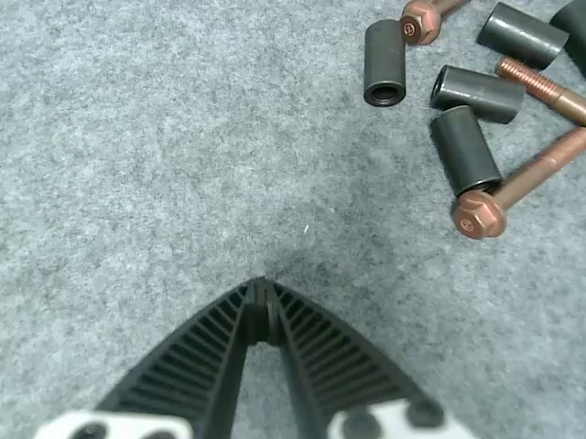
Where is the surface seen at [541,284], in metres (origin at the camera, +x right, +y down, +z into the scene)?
(0.101, 0.026, 0.164)

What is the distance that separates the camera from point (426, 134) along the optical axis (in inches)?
7.13

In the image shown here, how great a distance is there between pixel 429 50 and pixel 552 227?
0.093 meters

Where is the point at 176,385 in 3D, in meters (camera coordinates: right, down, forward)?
(-0.022, 0.035, 0.086)

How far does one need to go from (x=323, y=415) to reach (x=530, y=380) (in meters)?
0.119

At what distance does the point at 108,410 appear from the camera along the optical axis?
0.080m

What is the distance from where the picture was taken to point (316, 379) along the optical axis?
8.8 cm

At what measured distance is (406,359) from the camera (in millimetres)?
158

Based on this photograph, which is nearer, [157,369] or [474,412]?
[157,369]

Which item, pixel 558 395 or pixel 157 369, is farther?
pixel 558 395

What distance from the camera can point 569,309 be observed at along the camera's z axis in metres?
0.162

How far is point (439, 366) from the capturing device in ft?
0.515

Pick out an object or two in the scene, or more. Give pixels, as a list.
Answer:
- bolt (514,194)

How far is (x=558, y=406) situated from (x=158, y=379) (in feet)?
0.494

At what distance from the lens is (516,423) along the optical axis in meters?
0.153

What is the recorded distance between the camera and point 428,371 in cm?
15.7

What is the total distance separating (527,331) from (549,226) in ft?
0.143
